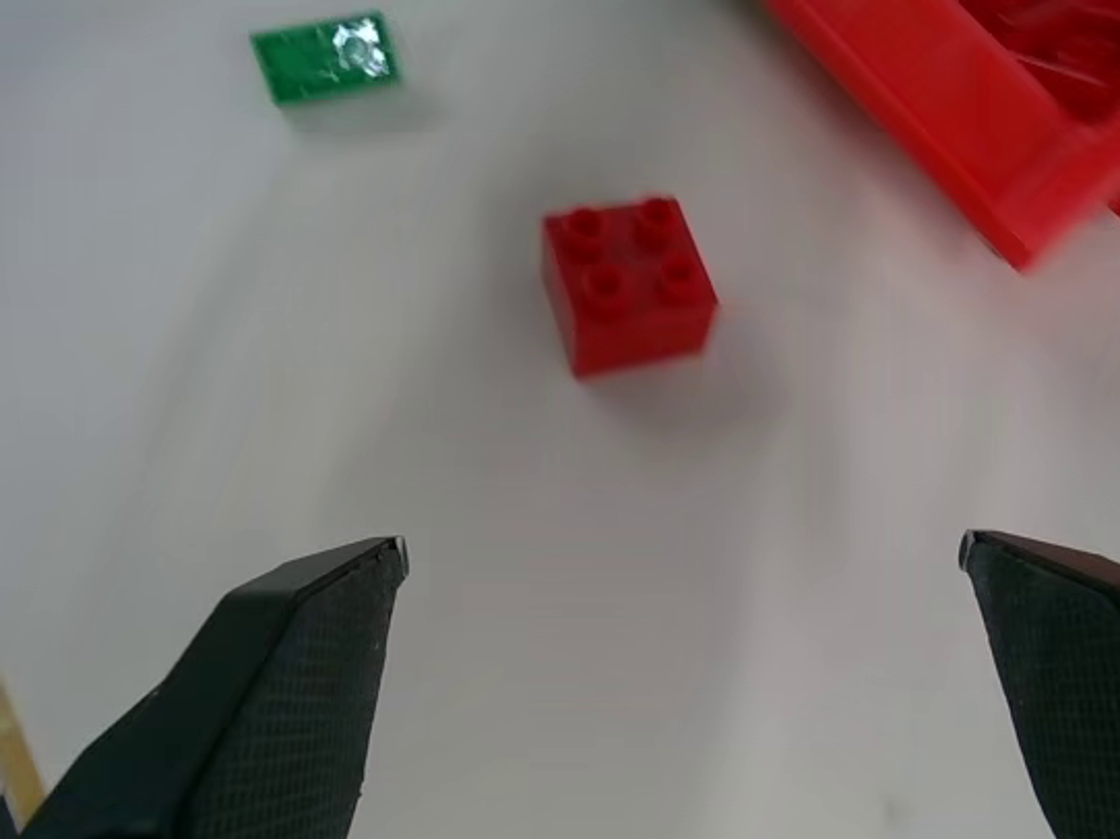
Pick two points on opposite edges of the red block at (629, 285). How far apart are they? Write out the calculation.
True size ≈ 3.5 cm
Opposite edges: (612, 204), (647, 364)
Apparent size = √((647 − 612)² + (364 − 204)²) = 164 px
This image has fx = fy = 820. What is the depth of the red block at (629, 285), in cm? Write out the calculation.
Depth = focal length × true size / apparent size = 820 × 3.5 / 164 = 17.5 cm
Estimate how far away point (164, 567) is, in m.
0.16
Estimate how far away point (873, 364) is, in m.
0.19
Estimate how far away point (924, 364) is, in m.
0.19
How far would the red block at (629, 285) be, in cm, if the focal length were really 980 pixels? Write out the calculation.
Depth = focal length × true size / apparent size = 980 × 3.5 / 164 = 20.9 cm
